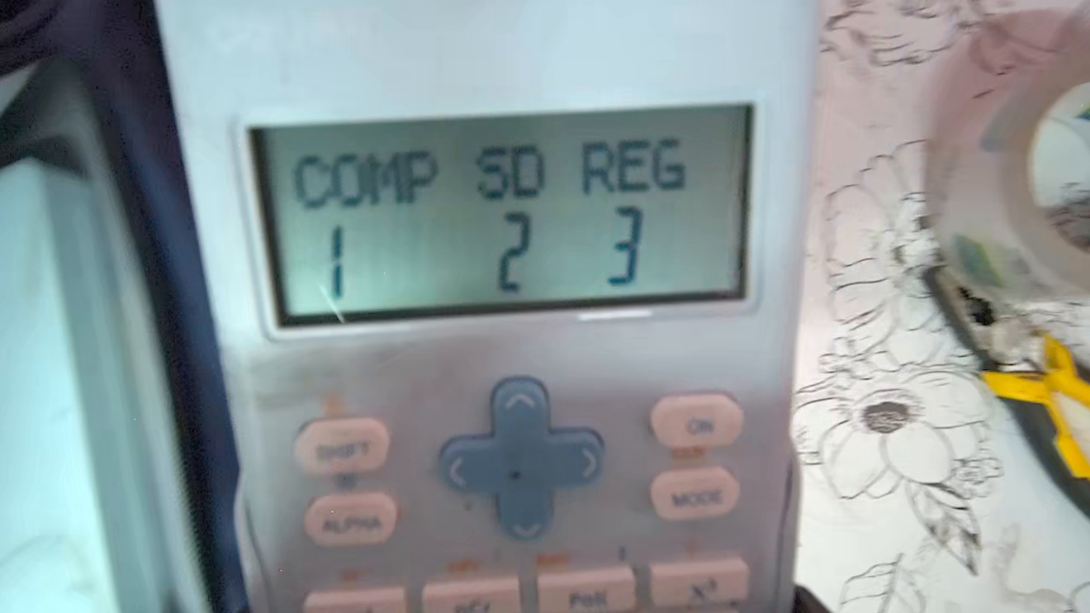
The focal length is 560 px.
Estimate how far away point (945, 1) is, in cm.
28.4
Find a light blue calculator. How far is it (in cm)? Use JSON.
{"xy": [500, 149], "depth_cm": 6.5}
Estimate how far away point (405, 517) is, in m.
0.07
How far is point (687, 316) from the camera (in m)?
0.07
